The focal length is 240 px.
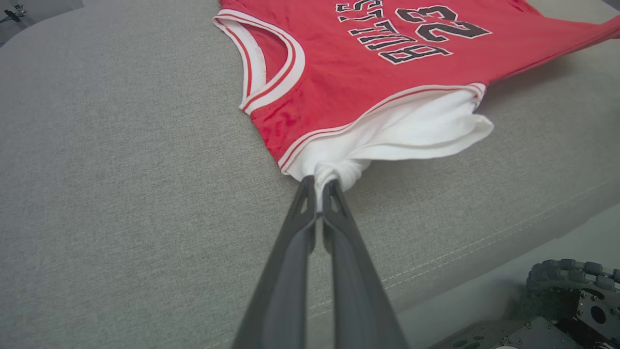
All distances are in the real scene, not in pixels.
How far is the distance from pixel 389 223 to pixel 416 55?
0.581 feet

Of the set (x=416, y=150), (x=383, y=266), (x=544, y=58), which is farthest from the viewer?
(x=544, y=58)

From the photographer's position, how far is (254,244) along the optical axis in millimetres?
180

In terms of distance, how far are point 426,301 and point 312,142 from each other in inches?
6.27

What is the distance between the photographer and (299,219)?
79mm

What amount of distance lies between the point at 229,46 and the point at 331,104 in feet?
0.48

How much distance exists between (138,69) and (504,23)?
450 millimetres

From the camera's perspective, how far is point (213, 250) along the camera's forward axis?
17.7 centimetres

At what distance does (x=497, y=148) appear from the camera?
0.22 metres

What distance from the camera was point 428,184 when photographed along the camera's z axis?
206mm

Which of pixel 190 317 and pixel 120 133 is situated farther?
pixel 120 133

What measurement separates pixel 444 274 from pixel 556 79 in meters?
0.28

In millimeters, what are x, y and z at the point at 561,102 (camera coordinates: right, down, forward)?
(286, -72, 251)

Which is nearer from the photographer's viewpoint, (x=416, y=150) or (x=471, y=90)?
(x=416, y=150)

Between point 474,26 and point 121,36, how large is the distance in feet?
1.44

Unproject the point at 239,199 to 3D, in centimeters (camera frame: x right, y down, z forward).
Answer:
(-5.7, 2.7, 19.1)

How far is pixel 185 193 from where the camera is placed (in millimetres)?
191

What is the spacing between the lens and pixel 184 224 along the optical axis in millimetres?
182

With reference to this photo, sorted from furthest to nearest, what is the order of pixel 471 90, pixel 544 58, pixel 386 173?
pixel 544 58 > pixel 386 173 > pixel 471 90

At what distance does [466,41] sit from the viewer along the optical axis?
0.870 ft

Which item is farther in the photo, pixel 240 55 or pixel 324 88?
pixel 240 55

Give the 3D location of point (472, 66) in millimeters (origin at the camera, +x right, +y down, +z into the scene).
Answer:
(164, -100, 230)

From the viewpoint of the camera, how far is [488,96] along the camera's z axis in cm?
24.5
